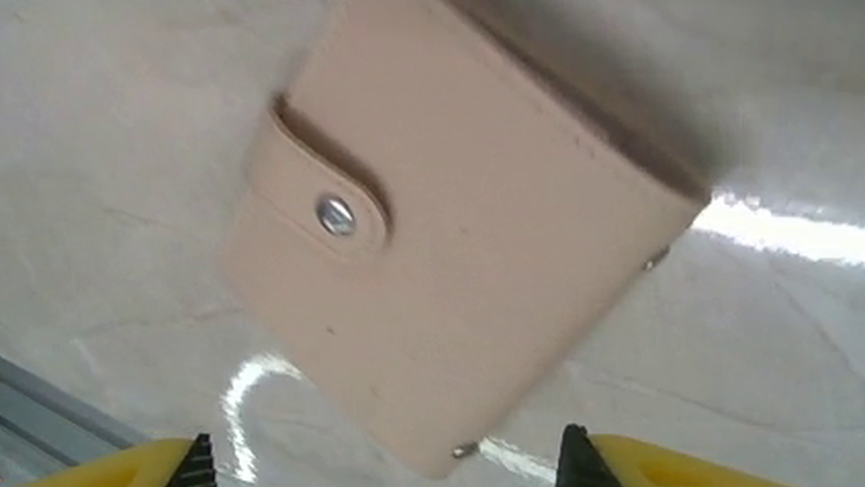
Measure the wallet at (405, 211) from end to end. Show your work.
Actual span ≈ 8.1 cm
Edge pixels: (267, 108), (577, 339)
Apparent span = √((577 − 267)² + (339 − 108)²) = 387 px
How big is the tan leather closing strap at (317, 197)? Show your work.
Actual span ≈ 3.7 cm
Edge pixels: (258, 137), (374, 255)
Apparent span = √((374 − 258)² + (255 − 137)²) = 165 px
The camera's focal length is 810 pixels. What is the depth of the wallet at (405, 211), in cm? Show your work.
Depth = focal length × actual span / apparent span = 810 × 8.1 / 387 = 17.0 cm
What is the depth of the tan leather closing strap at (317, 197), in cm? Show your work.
Depth = focal length × actual span / apparent span = 810 × 3.7 / 165 = 18.2 cm
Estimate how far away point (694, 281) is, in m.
0.152
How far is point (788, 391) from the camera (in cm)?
14.9
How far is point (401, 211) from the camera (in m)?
0.167
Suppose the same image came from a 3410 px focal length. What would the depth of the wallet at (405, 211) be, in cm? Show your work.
Depth = focal length × actual span / apparent span = 3410 × 8.1 / 387 = 71.4 cm
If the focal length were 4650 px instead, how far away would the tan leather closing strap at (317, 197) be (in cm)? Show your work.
Depth = focal length × actual span / apparent span = 4650 × 3.7 / 165 = 104.3 cm
